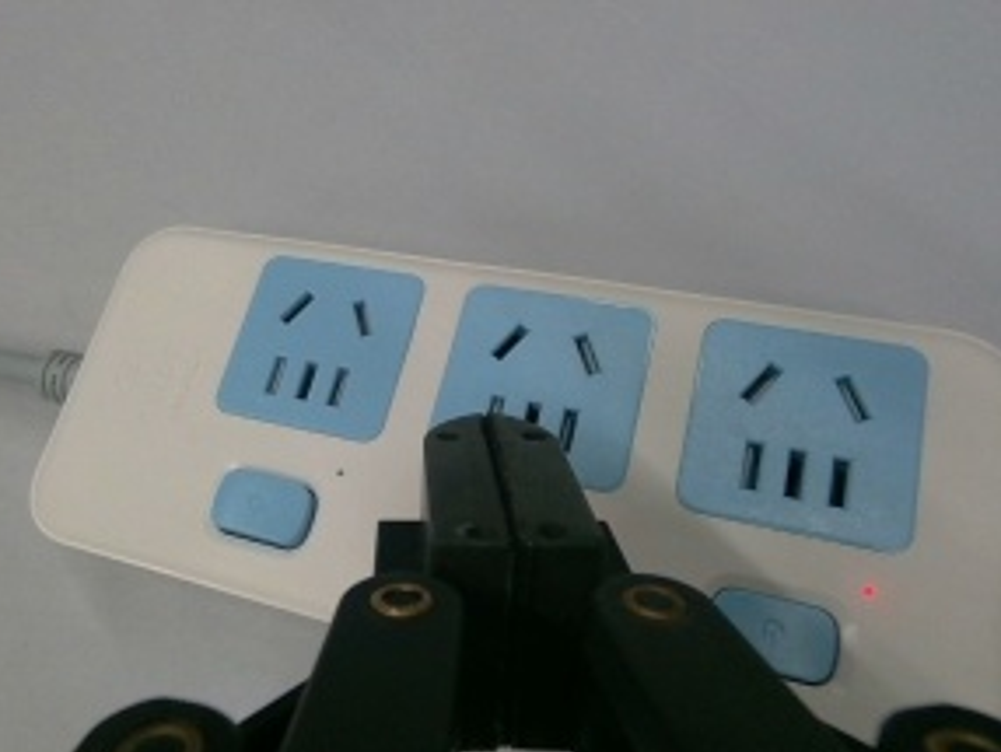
the blue switch button at (264, 505) broader than 26 millimeters
True or false? False
